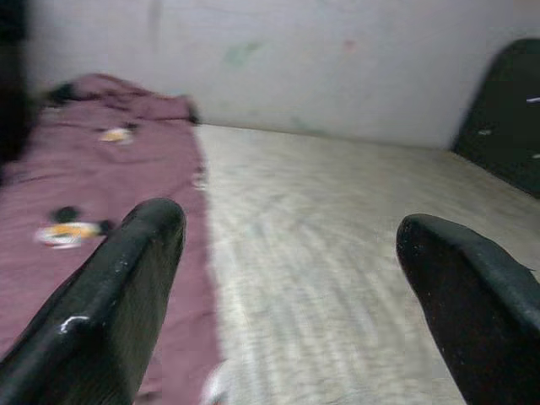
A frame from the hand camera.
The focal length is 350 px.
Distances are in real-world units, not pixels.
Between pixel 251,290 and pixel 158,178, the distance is 40.0 cm.
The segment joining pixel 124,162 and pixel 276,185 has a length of 41.3 cm.
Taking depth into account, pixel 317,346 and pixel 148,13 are 115.3 cm apart.
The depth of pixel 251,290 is 61.3 cm.
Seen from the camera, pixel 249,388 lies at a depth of 45.7 cm.
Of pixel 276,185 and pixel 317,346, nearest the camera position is pixel 317,346.
